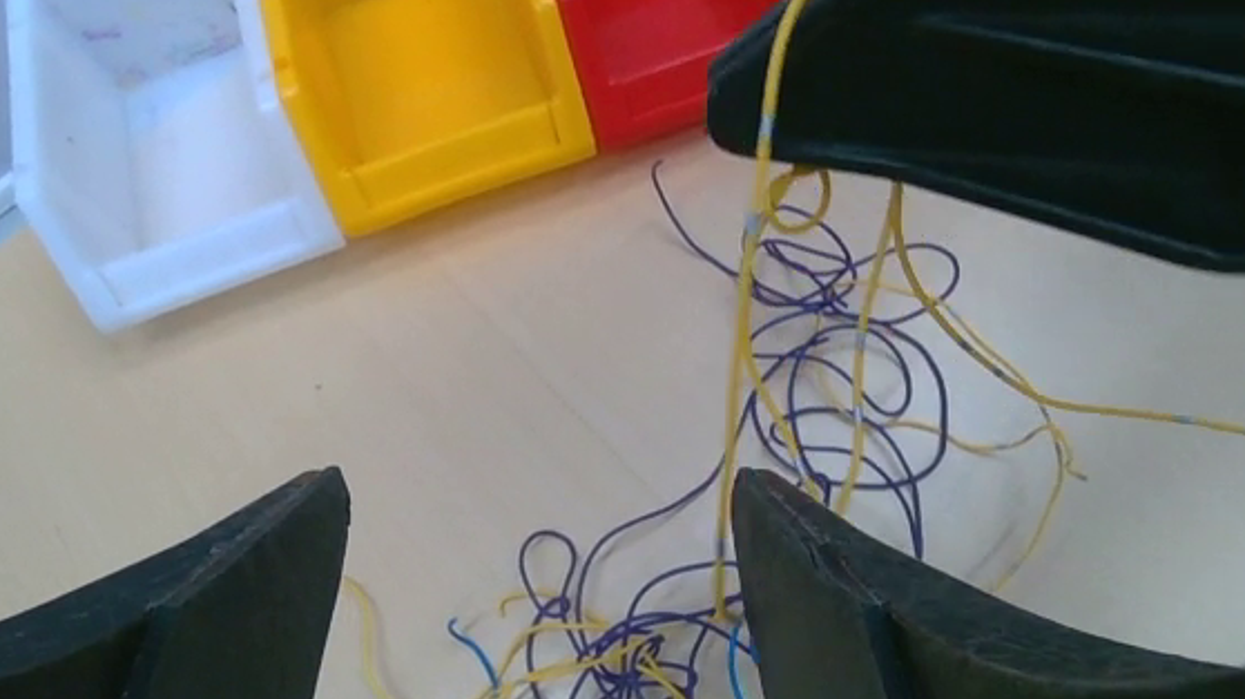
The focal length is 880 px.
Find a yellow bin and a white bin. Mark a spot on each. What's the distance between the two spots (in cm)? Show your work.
Yellow bin: at (427, 85), depth ≈ 45.3 cm
White bin: at (166, 186), depth ≈ 45.6 cm
Offset in the image plane ≈ 14.7 cm
Depth offset = 45.6 - 45.3 = 0.3 cm
Total distance = sqrt(offset in the image plane^2 + depth offset^2) = sqrt(14.7^2 + 0.3^2) = 14.7 cm
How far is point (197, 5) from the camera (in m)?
0.45
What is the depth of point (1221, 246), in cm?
11.3
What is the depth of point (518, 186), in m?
0.42
